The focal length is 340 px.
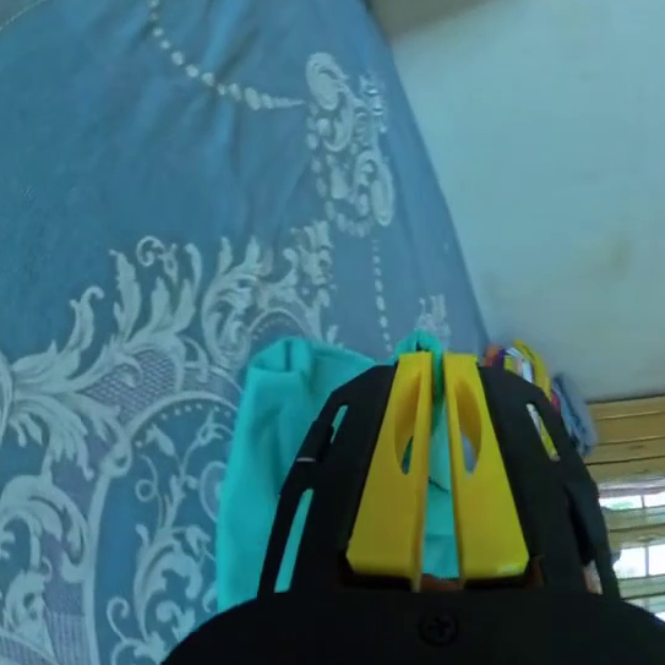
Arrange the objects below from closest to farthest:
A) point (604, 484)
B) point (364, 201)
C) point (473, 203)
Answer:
point (364, 201) → point (473, 203) → point (604, 484)

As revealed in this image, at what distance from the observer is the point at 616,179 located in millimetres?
887

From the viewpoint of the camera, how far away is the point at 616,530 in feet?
5.432

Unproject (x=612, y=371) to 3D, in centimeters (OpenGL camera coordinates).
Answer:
(198.1, -25.0, -188.1)

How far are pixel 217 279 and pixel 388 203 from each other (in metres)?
0.509

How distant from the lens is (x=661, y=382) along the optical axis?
5.981ft

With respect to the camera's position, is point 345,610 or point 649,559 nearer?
point 345,610

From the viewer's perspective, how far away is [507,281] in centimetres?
147.4

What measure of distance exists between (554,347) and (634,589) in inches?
81.50

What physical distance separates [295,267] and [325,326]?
0.298 ft

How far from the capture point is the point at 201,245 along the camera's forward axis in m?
0.316

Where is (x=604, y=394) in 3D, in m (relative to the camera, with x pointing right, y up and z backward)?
(2.211, -0.492, -2.184)

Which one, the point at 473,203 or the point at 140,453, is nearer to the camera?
the point at 140,453

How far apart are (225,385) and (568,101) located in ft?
3.903

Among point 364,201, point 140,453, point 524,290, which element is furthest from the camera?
point 524,290

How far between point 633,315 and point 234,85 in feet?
6.727

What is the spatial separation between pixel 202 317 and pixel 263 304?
0.086 m

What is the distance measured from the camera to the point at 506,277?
4.795 ft

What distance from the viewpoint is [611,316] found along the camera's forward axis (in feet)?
4.764

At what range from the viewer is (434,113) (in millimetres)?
950

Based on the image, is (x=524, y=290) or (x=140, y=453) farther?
(x=524, y=290)

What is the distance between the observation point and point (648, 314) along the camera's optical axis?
4.400ft

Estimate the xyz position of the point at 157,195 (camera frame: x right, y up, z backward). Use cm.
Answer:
(-15.6, 11.6, -27.5)
